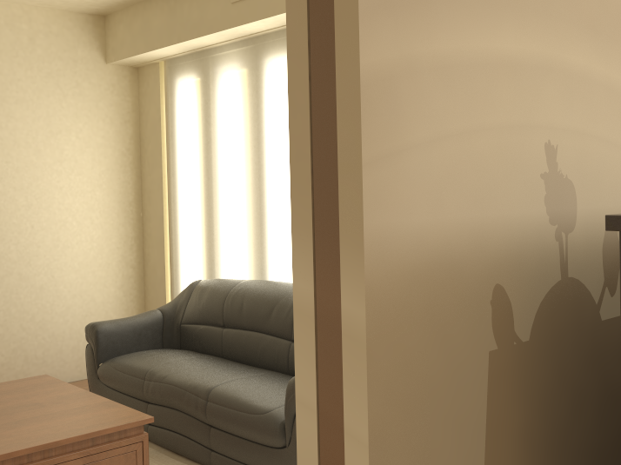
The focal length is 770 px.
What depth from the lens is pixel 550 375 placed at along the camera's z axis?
3.37 ft

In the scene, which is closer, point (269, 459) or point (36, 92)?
point (269, 459)

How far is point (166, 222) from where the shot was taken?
6388mm

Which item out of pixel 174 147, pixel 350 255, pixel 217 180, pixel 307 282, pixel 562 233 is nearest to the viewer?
pixel 350 255

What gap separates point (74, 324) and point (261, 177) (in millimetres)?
2120

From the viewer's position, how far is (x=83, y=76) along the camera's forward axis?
621 cm

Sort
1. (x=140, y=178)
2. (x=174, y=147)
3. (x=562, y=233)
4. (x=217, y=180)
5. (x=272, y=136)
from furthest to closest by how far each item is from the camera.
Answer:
(x=140, y=178)
(x=174, y=147)
(x=217, y=180)
(x=272, y=136)
(x=562, y=233)

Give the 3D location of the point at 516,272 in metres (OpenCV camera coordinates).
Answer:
(0.25, 0.05, 0.97)

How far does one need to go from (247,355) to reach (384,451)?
13.5 feet

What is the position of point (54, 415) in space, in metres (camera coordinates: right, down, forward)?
(-1.21, 0.87, 3.64)

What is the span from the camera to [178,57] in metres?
6.04

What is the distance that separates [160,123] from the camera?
6.33 meters

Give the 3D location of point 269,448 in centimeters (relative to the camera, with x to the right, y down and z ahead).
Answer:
(-21, 107, 384)

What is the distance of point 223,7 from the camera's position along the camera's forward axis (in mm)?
5120

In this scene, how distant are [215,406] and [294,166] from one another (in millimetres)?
3462

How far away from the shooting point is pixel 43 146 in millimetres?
5994

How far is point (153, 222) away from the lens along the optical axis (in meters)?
6.49

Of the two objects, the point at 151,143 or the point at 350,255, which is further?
the point at 151,143

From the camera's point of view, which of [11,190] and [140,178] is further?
[140,178]

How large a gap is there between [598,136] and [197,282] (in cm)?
471

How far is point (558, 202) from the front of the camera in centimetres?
104

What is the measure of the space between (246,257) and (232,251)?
0.55 ft

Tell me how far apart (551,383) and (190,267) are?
5200 millimetres
